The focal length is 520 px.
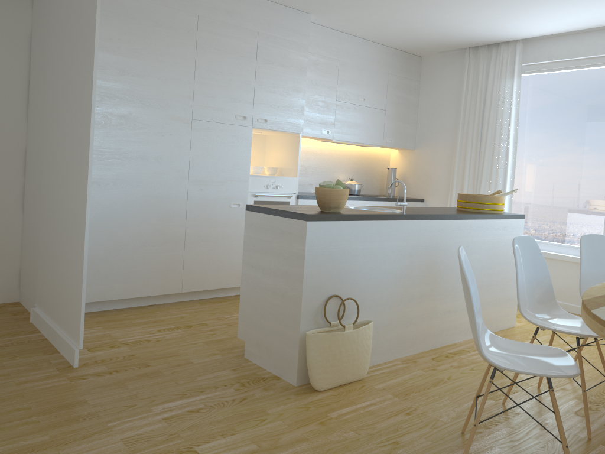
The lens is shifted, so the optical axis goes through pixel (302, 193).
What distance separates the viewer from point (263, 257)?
313 cm

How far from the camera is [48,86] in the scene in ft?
11.7

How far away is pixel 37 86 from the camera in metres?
3.87

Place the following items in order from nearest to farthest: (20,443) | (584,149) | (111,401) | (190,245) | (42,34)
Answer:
(20,443) → (111,401) → (42,34) → (190,245) → (584,149)

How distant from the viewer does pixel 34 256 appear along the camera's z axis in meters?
3.81

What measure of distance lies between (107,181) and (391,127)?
11.4 ft

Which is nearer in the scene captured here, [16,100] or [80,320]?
[80,320]

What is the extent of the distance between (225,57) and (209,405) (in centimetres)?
293

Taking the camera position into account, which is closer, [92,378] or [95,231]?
[92,378]

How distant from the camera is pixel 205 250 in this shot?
4.50 metres

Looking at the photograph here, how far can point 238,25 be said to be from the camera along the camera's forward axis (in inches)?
179

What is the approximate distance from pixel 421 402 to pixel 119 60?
10.2 feet

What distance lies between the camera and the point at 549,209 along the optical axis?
5.33 metres

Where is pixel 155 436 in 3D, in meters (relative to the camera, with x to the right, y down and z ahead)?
(-0.63, 1.04, 2.25)

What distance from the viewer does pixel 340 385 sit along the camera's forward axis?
2.92 m

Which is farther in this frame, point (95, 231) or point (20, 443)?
point (95, 231)

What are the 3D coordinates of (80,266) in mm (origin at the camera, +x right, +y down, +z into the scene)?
(-1256, 412, 2954)

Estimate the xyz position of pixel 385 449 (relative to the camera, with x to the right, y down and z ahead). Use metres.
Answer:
(0.36, 1.11, 2.27)

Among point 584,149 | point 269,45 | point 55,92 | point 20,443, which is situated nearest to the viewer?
point 20,443

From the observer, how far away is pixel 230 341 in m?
3.54

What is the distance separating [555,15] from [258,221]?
3353 millimetres

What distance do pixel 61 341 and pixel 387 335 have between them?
6.54ft

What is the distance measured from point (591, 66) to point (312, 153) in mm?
2939
